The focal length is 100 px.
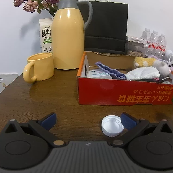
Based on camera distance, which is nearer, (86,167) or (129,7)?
(86,167)

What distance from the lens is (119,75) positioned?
0.245 metres

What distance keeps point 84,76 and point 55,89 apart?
0.098 metres

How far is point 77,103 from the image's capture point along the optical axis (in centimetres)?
23.7

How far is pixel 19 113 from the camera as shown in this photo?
0.644 feet

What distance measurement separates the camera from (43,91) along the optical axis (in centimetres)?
27.3

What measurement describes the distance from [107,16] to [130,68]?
28.4 cm

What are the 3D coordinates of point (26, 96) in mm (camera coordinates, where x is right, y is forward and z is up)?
(-172, 251, -28)

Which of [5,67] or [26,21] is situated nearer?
[26,21]

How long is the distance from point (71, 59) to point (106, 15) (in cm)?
29.5

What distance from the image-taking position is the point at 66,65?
0.387 meters

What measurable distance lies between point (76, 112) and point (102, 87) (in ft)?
0.249

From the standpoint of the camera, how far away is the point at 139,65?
0.300 m

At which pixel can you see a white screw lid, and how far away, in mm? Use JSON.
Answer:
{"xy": [112, 126], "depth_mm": 164}

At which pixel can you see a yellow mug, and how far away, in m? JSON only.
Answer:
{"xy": [40, 67], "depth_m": 0.302}

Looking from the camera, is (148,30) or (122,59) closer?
(122,59)

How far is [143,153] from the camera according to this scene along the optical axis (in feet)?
0.138

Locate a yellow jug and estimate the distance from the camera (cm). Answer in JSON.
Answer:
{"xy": [67, 37], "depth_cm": 33.6}

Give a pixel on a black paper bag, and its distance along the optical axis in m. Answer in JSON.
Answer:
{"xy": [107, 25], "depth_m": 0.430}

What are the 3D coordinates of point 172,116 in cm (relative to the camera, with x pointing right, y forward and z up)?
(22.7, 18.4, -7.8)

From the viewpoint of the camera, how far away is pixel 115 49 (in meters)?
0.483
